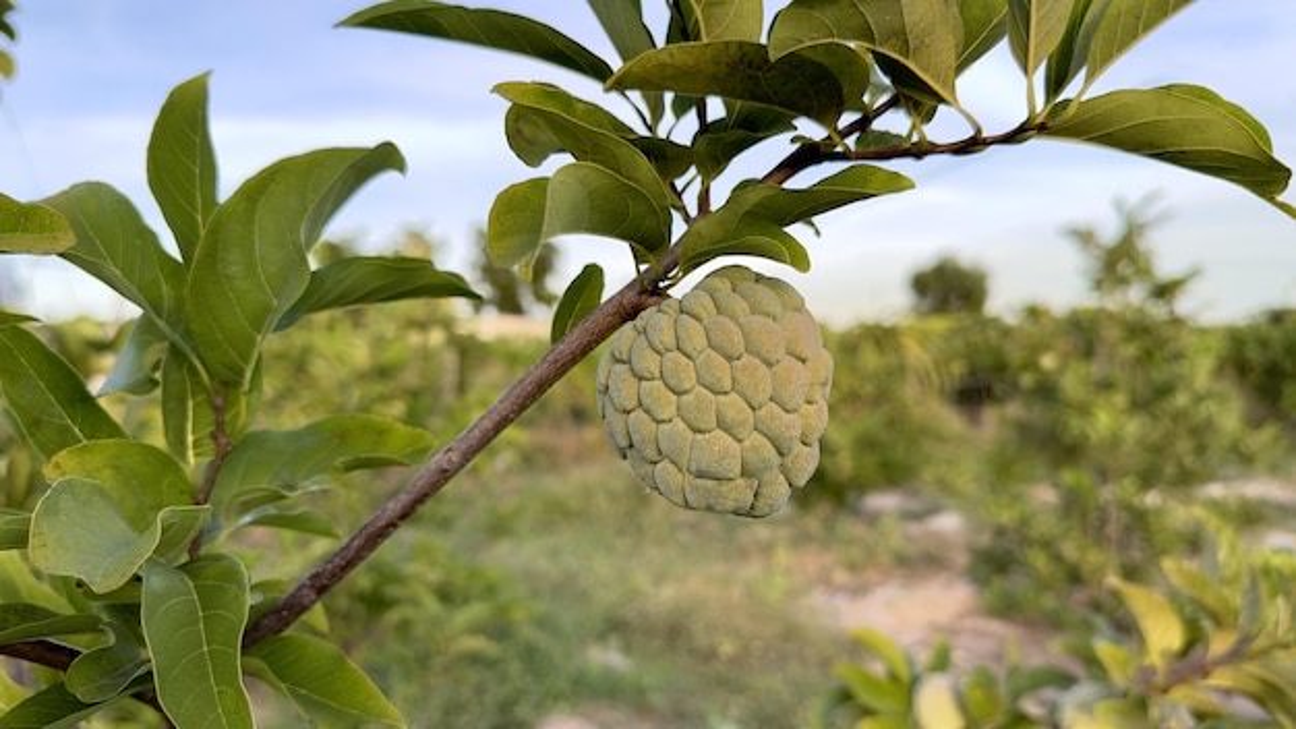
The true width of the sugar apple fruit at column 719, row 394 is 83 mm.
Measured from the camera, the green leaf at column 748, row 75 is 449 mm away.
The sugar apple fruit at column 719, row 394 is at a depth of 493 mm.
